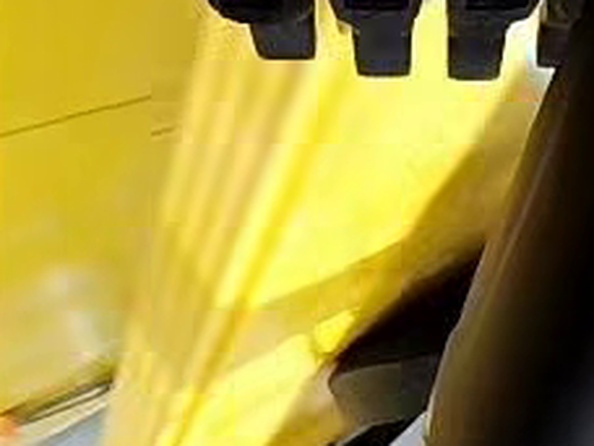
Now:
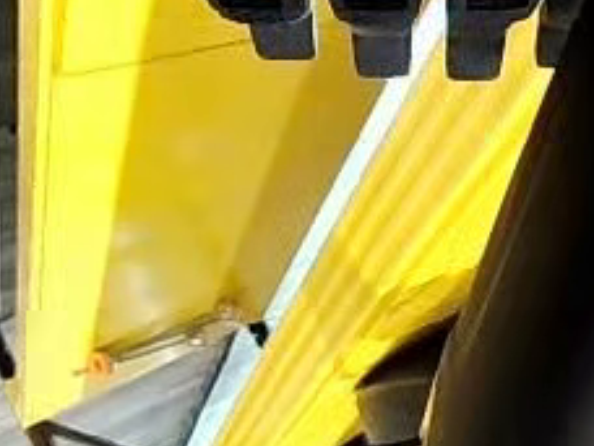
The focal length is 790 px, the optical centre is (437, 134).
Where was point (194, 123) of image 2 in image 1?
[68, 186]
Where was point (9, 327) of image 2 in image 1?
out of view
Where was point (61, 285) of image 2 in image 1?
out of view
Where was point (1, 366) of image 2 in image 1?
out of view
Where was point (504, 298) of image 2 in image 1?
on the gripper
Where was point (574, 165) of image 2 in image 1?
on the gripper
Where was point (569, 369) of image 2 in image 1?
on the gripper
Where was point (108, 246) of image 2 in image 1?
out of view
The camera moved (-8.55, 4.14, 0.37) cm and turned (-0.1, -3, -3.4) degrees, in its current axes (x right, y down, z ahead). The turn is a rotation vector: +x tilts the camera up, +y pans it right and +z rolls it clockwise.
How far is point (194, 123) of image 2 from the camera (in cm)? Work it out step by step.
Same point in image 1: (68, 186)
Lens distortion: small
Without the rotation = (68, 186) rotated by (0.1, 3, 3.4) degrees = (115, 163)
Shift in x = 115 - 194 = -79 px
Pixels from centre = 115 - 437 = -322 px
Depth = (focal length * move right - pixels from centre * move ahead) / shift = (790 * (-8.55) - (-322) * 0.37) / (-79) = (-6754.5 - (-119.14)) / (-79) = -6635.36 / (-79) = 84.0 cm
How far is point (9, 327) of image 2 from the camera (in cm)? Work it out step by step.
Same point in image 1: out of view, so can't triangulate
Depth by eye: about 134.4 cm
